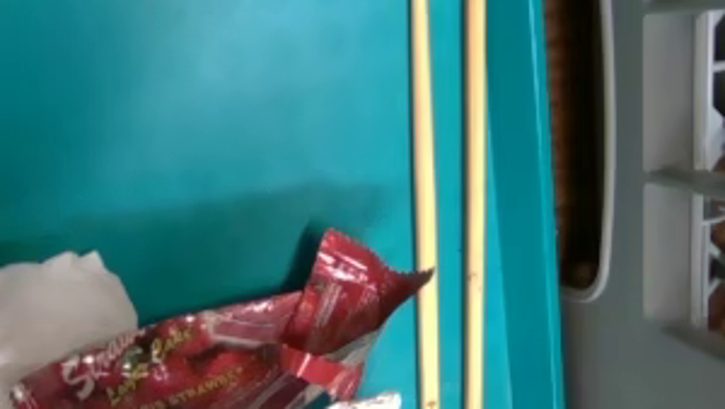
Input: What's the depth of the spot at x=677, y=298 in this frame? Give it in cm. Just the number.
Output: 26.5
Input: Estimate the camera's range to the spot at x=131, y=303. Give it in cm. Just the number.
Output: 26.2
Input: Depth estimate for the spot at x=310, y=177, please. Give it in cm. Just the number.
Output: 28.1
Input: Are the camera and the spot at x=648, y=100 separated by more than 40 cm? (yes/no)
Output: No.
Input: Please tell me the depth of the spot at x=138, y=369 as seen from the camera. Give it in cm. Just the number.
Output: 25.1
